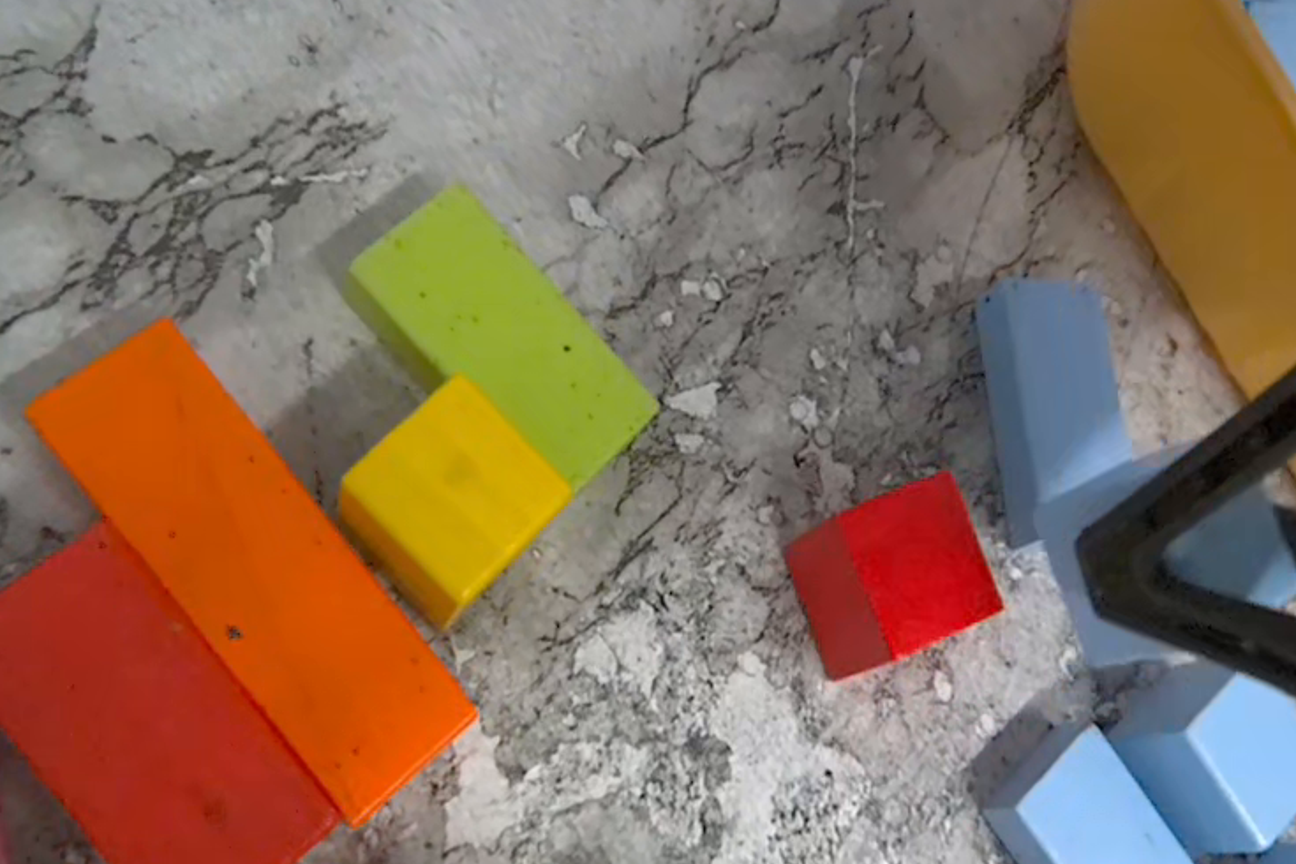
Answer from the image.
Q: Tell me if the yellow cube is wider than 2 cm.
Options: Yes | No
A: Yes
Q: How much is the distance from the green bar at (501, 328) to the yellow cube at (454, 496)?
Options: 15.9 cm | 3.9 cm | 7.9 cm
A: 3.9 cm
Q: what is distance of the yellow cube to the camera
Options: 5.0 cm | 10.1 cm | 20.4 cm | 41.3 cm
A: 20.4 cm
